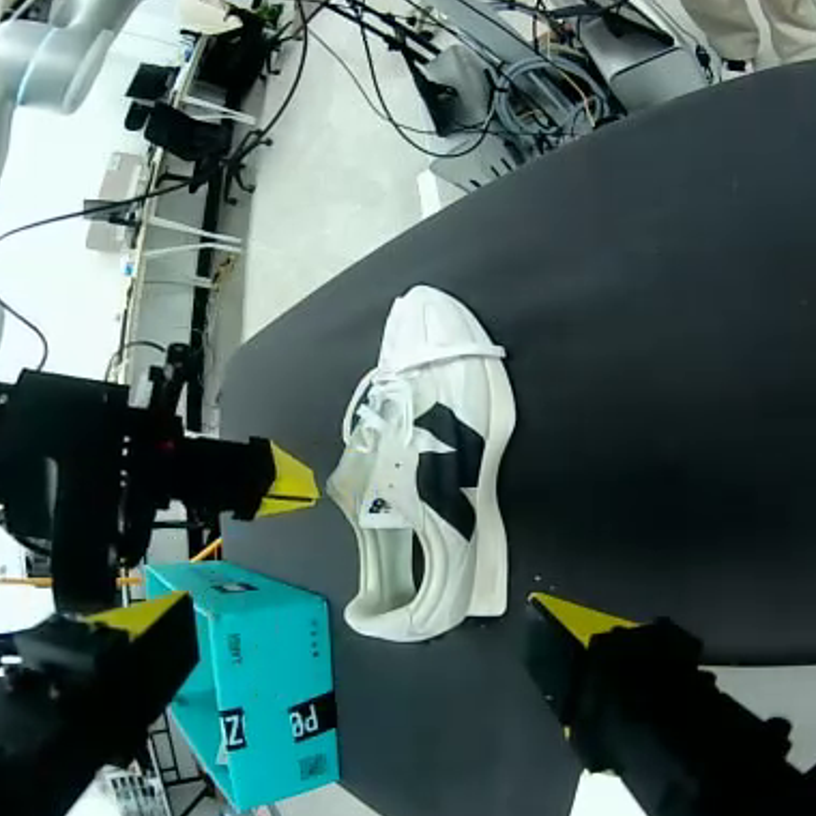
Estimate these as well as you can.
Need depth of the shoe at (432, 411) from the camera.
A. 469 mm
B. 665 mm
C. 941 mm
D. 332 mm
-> D.
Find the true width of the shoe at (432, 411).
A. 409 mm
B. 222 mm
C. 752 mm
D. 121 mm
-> D.
